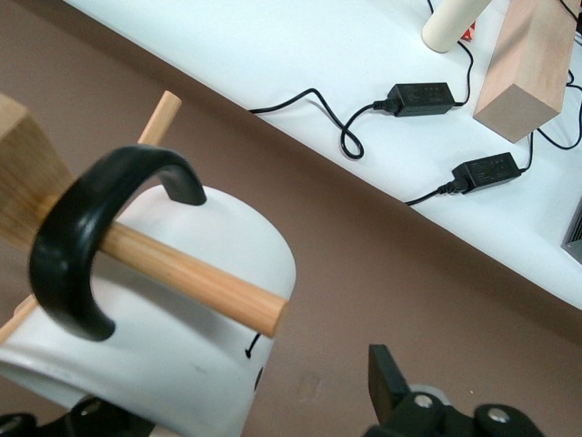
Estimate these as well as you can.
Measured from the camera, the cup near (182, 309) is 11.2 cm away.
Of point (205, 401) and point (325, 115), the one nearer the lens is point (205, 401).
Going straight from point (111, 191) to the cup near (182, 309) covers 4.3 cm.
Of point (111, 191) and point (506, 82), the one nearer the lens is point (111, 191).
